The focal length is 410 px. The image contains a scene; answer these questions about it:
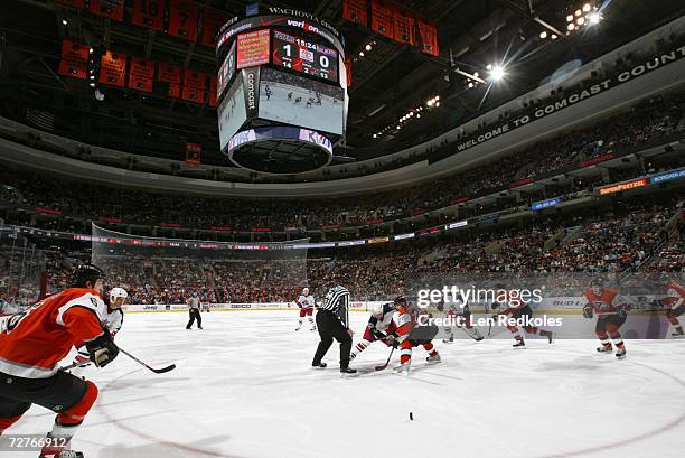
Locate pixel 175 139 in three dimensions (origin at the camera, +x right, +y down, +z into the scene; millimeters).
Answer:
(-13198, -7063, 32656)

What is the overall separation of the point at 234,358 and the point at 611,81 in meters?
22.4

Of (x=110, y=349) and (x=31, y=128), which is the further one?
(x=31, y=128)

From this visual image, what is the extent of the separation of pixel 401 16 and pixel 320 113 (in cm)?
494

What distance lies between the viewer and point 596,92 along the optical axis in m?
21.4

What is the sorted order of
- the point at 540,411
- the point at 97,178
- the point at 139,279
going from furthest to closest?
the point at 97,178
the point at 139,279
the point at 540,411

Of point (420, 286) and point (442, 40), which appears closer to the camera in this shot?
point (420, 286)

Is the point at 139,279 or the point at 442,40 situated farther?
the point at 139,279

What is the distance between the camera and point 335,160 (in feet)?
122

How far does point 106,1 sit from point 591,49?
71.7 feet

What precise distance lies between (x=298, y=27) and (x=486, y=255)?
18715mm

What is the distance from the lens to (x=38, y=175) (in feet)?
102

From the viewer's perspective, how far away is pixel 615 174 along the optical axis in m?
23.2

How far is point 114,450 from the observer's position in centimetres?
315

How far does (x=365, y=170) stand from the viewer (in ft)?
124

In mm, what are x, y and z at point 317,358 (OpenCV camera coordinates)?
(-414, 2134, 6805)

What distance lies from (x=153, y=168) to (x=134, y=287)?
15.9 metres

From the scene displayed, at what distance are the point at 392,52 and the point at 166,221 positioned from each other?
82.3 feet

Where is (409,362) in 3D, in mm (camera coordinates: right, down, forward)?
(1010, 2021, 6281)

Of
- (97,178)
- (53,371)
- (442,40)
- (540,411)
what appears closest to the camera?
(53,371)

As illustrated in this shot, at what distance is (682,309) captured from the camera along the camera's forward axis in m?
9.90

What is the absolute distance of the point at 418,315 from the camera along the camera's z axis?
9.42 meters

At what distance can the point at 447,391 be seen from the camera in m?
5.07
